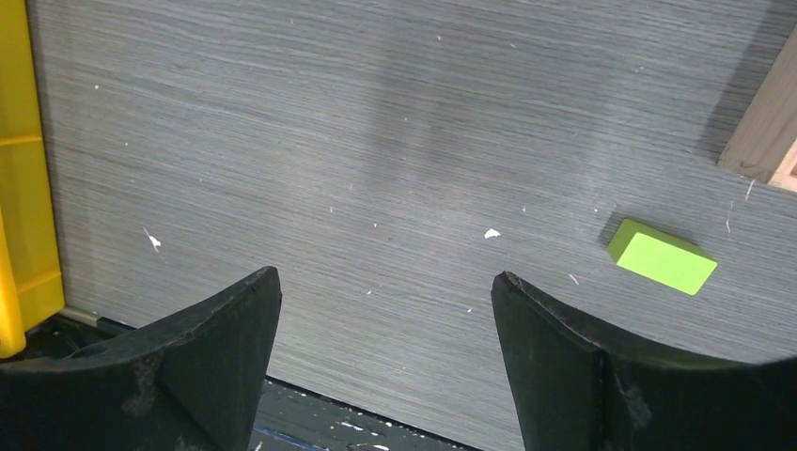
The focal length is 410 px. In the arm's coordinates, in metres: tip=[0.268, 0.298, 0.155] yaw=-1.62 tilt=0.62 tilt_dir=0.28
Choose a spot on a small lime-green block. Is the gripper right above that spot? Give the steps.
Small lime-green block: at (654, 254)
Spot straight below the gripper: (433, 198)
Gap right in the image ~ 0.136 m
Gap up in the image ~ -0.022 m
Image right, in the arm's axes = (cos(yaw), sin(yaw)) = (cos(-1.62), sin(-1.62)) = (-0.049, -0.999)
Image up, in the arm's axes = (-sin(yaw), cos(yaw)) = (0.999, -0.049)
Move = gap right * image right + gap up * image up = 0.136 * (-0.049, -0.999) + (-0.022) * (0.999, -0.049) = (-0.029, -0.135) m
Goal = tip + move = (0.268, 0.298) + (-0.029, -0.135) = (0.239, 0.163) m
Distance to move = sqrt((-0.029)**2 + (-0.135)**2) = 0.138 m
Lined up (within 0.02 m)? 0.138 >= 0.02, so no
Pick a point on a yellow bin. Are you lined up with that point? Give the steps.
Yellow bin: at (31, 288)
Spot straight below the gripper: (433, 198)
Gap right in the image ~ -0.339 m
Gap up in the image ~ -0.089 m
Image right, in the arm's axes = (cos(yaw), sin(yaw)) = (cos(-1.62), sin(-1.62)) = (-0.049, -0.999)
Image up, in the arm's axes = (-sin(yaw), cos(yaw)) = (0.999, -0.049)
Move = gap right * image right + gap up * image up = -0.339 * (-0.049, -0.999) + (-0.089) * (0.999, -0.049) = (-0.072, 0.343) m
Goal = tip + move = (0.268, 0.298) + (-0.072, 0.343) = (0.196, 0.641) m
Distance to move = sqrt((-0.072)**2 + 0.343**2) = 0.350 m
Lined up (within 0.02 m)? 0.350 >= 0.02, so no
